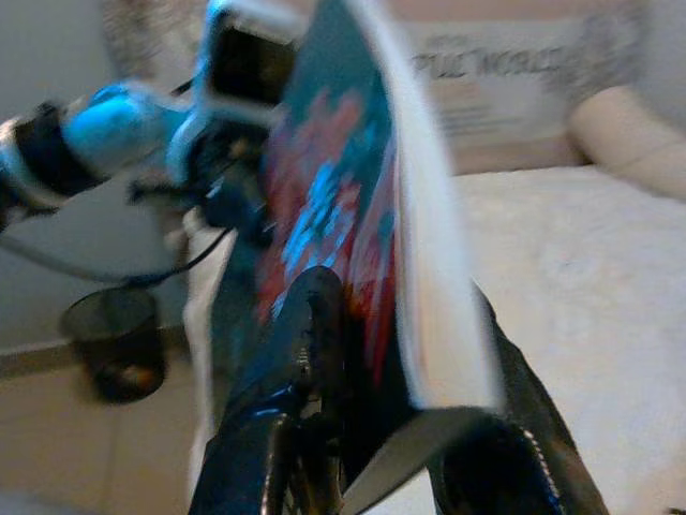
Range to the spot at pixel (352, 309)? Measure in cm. 8
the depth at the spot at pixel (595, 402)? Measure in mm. 486
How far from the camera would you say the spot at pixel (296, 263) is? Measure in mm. 134
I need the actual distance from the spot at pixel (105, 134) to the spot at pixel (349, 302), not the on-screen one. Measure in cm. 27
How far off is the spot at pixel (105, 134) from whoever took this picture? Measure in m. 0.29
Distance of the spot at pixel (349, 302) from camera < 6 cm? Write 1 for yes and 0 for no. 0
